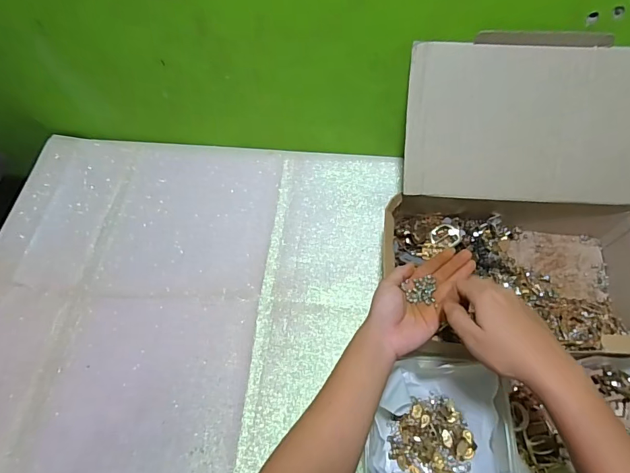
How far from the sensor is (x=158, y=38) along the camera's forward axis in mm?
585

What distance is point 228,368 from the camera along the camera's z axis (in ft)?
1.879

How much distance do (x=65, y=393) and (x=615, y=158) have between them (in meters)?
0.783

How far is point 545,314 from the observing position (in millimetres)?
537

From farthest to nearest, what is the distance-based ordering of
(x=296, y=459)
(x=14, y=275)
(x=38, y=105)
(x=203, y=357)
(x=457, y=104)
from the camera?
(x=38, y=105), (x=14, y=275), (x=203, y=357), (x=457, y=104), (x=296, y=459)

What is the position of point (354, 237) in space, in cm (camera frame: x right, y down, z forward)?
(6.4, 0.2, 65.4)

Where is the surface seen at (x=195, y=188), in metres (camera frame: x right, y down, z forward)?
(-0.201, -0.080, 0.728)

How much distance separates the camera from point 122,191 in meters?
0.732

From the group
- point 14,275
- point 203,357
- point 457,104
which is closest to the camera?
point 457,104

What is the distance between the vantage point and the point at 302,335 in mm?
585

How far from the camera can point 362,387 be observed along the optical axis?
1.289 ft

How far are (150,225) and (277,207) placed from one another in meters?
0.207

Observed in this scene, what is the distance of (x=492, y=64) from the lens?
0.517m

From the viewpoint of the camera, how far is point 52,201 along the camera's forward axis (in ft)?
2.364

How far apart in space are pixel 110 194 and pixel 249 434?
455 mm

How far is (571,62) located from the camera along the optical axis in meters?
0.500

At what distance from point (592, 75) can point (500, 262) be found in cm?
26.3

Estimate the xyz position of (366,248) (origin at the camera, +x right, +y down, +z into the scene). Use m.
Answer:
(0.081, 0.020, 0.641)

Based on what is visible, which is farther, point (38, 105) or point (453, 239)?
point (38, 105)

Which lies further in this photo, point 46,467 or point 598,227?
point 598,227

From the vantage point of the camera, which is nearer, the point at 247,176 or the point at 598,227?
the point at 598,227

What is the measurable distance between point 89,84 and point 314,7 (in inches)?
15.86

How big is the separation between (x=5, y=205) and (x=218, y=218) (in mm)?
362
